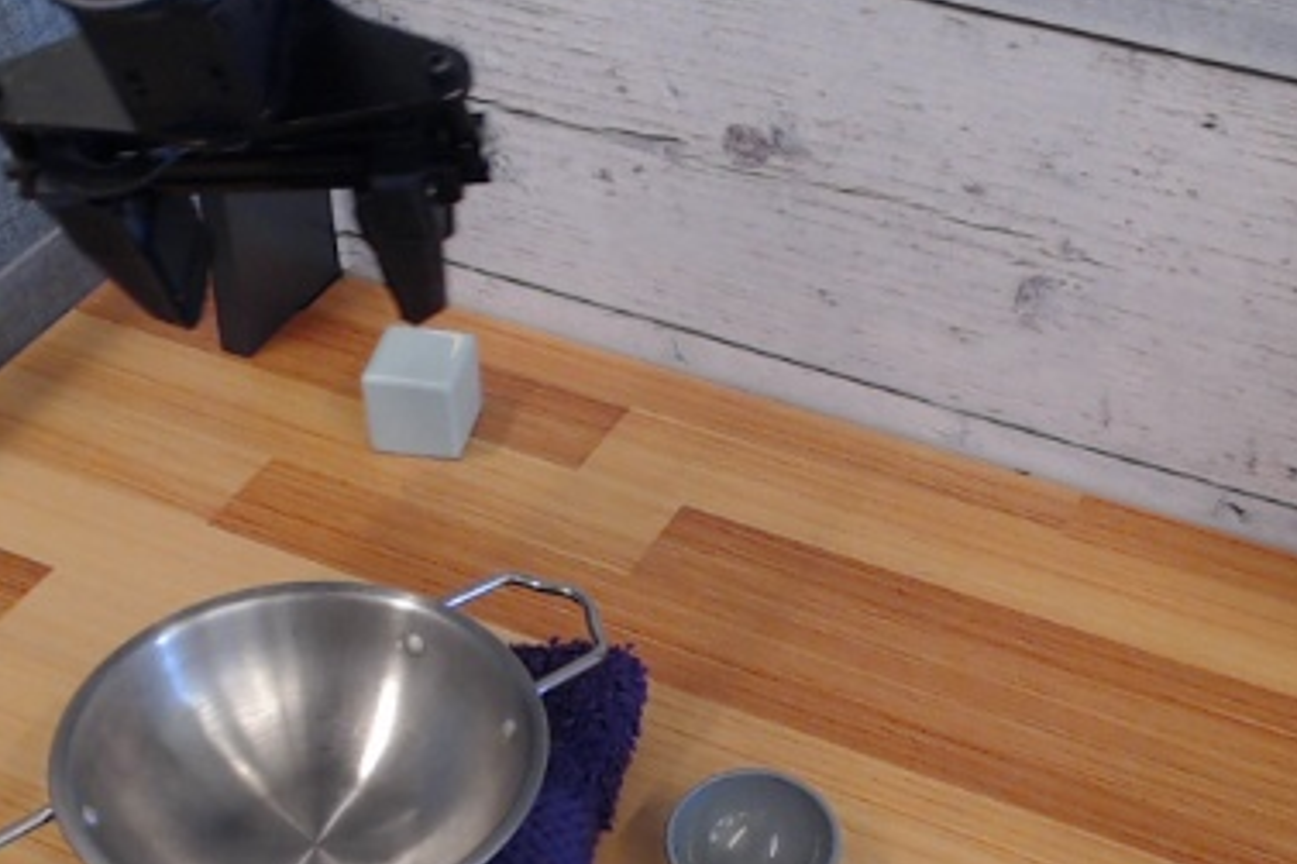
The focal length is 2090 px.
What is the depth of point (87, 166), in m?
0.42
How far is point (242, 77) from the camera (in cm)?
38.8
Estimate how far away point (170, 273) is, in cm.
45.5
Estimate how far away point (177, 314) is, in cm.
46.2
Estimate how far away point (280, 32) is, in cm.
40.4
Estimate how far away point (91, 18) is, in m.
0.36
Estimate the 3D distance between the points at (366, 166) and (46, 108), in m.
0.06
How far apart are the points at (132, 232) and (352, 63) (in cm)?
6.3
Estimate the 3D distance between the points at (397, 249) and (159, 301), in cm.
6.1
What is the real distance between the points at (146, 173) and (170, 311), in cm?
3.9
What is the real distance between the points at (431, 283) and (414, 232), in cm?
2.0
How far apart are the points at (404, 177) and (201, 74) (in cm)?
4.4
